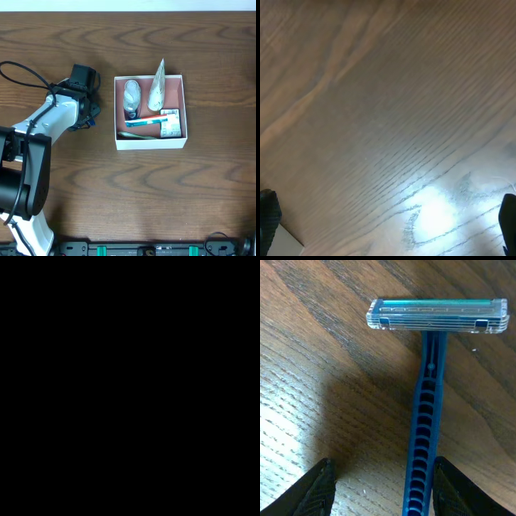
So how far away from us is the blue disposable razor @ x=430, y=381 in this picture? roughly 9.2 cm
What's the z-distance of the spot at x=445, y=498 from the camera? roughly 6.5 cm
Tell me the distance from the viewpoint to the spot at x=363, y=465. roughly 9.9 cm
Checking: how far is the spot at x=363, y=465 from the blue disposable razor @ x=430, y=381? roughly 4.6 cm
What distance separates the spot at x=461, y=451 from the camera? roughly 10.4 cm
